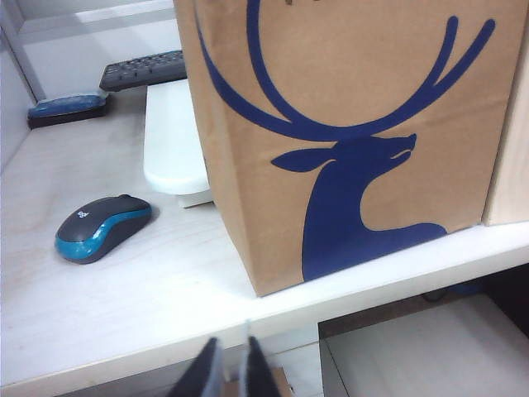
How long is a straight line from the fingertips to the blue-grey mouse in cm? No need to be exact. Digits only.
29
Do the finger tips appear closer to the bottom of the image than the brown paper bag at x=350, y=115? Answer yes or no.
yes
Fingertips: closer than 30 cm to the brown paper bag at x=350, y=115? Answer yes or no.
yes
